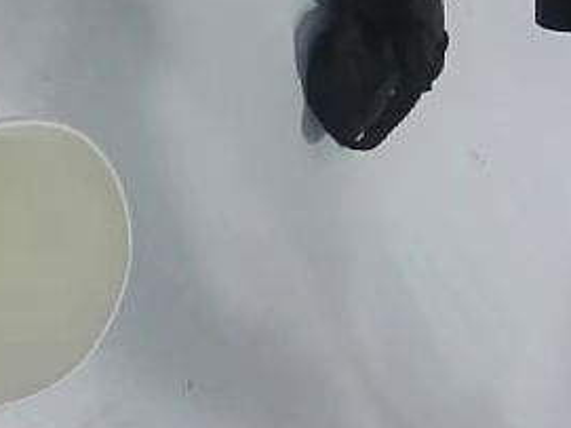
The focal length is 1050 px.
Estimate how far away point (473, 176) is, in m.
0.572
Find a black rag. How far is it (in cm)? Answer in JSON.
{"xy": [373, 60], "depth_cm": 44.3}
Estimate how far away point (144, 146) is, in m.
0.388
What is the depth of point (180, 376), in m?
0.410
